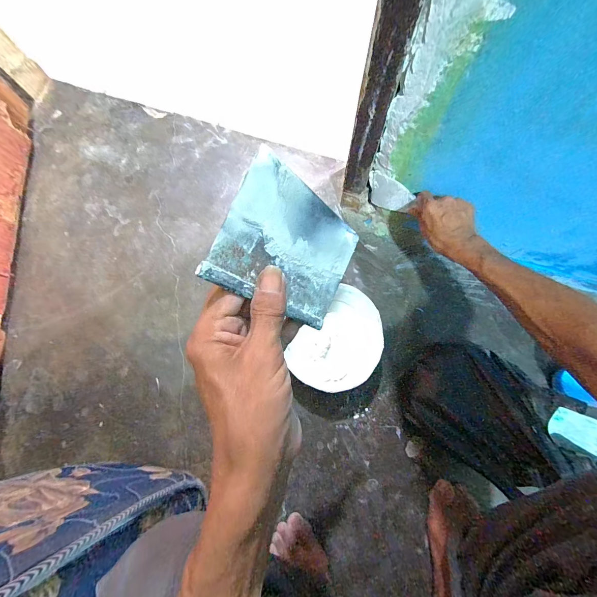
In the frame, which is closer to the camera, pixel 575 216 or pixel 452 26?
pixel 452 26

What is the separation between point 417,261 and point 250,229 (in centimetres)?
52.6

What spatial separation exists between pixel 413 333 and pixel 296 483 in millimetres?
357

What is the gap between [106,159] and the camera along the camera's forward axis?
719 millimetres

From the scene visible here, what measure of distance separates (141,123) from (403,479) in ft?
3.201

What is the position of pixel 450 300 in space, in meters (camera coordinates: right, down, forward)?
(0.314, 0.004, 0.606)

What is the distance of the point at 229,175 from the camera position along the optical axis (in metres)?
0.704

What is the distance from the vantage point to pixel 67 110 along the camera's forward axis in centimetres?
75.9

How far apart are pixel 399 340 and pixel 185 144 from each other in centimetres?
67.4

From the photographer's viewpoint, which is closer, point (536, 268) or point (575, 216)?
point (575, 216)

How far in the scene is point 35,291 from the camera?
0.653 metres

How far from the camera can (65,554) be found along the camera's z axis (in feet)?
0.838

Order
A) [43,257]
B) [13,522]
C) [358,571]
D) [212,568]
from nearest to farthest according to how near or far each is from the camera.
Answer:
[212,568] → [13,522] → [358,571] → [43,257]

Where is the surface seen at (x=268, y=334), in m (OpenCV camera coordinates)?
(-0.018, 0.022, 0.179)

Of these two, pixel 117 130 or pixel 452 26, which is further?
pixel 117 130

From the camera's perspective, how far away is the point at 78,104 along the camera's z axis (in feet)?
2.496

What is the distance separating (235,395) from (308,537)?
50.6 centimetres

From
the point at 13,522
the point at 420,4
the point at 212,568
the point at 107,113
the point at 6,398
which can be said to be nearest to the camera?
the point at 212,568

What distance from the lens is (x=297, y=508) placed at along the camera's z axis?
52.9 cm

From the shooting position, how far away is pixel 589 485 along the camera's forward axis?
376 millimetres

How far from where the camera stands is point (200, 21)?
98.8 centimetres

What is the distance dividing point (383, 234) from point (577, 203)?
33.2cm

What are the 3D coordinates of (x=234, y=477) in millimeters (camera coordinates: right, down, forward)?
(-34, 94, 158)
